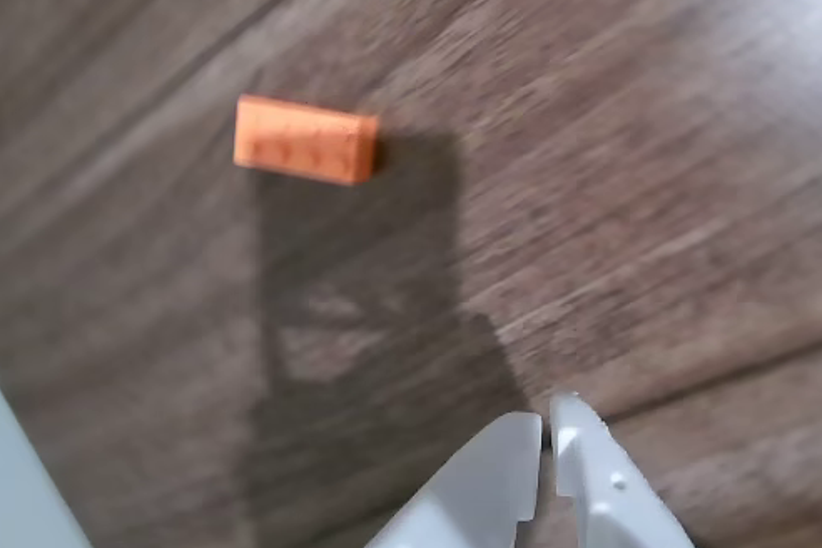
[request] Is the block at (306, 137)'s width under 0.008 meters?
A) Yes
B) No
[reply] B
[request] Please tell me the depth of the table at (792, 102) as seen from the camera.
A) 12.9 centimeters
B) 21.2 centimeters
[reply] A
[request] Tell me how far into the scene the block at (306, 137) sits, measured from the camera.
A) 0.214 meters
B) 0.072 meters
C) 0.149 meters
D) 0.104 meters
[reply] C
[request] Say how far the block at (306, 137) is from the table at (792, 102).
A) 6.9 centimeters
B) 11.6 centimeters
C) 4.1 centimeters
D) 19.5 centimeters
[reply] B
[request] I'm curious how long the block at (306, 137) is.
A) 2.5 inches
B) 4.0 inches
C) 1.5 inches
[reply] C
